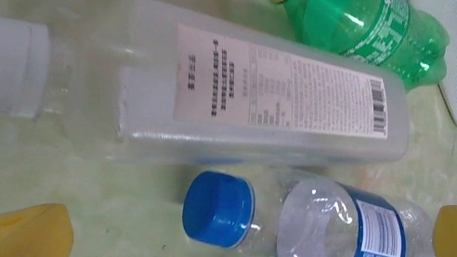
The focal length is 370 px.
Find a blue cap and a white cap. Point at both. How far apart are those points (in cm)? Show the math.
Blue cap: pixel (219, 202), depth ≈ 14.9 cm
White cap: pixel (10, 72), depth ≈ 10.2 cm
Offset in the image plane ≈ 7.6 cm
Depth offset = 14.9 - 10.2 = 4.7 cm
Distance = sqrt(offset in the image plane^2 + depth offset^2) = sqrt(7.6^2 + 4.7^2) = 8.9 cm
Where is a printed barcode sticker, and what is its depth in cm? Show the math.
Position in the image: (382, 239)
Opposite edges: (378, 206), (382, 254)
Span in pixels = sqrt((382 - 378)^2 + (254 - 206)^2) = 48 px
Physical span ≈ 2.3 cm
Distance from the camera = focal length * physical span / span in pixels = 370 * 2.3 / 48 = 17.7 cm
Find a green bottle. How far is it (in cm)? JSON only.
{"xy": [345, 10], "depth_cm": 19.8}
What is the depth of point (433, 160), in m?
0.343
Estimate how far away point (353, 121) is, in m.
0.175
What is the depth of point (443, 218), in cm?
9.0
